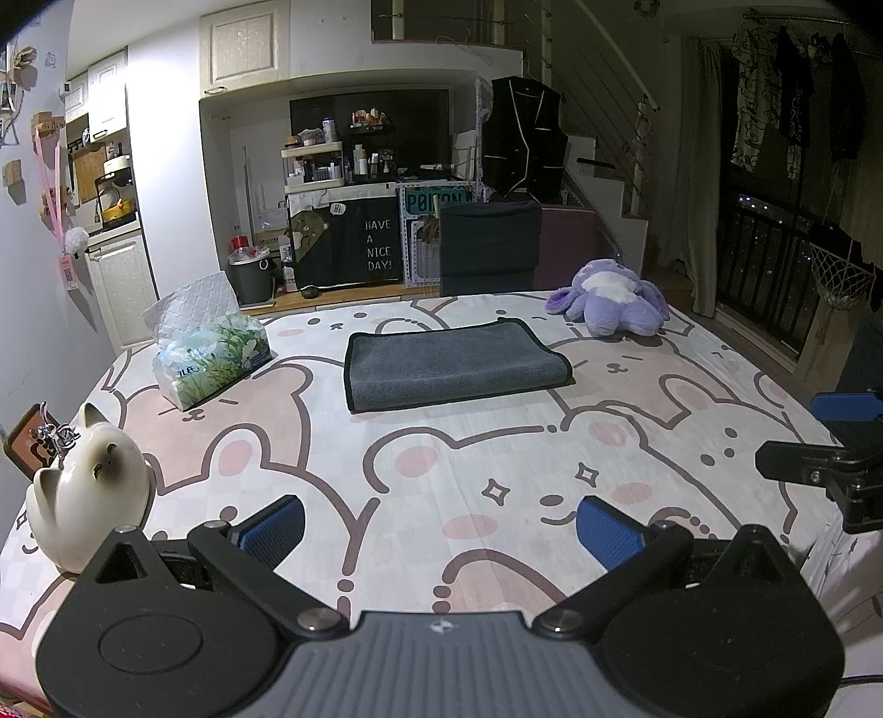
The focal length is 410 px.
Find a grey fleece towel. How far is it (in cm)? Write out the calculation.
Location: (501, 357)
Opposite edges: (344, 374), (555, 352)
Size in the image = √((555 − 344)² + (374 − 352)²) = 212 px
Actual size ≈ 30.7 cm
Distance = focal length × actual size / size in the image = 410 × 30.7 / 212 = 59.4 cm
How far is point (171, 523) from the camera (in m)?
0.352
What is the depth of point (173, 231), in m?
1.759
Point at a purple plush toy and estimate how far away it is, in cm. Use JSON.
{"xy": [605, 292], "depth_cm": 67.8}
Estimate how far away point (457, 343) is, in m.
0.630
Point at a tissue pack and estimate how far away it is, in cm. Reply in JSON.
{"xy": [219, 352], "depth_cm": 52.7}
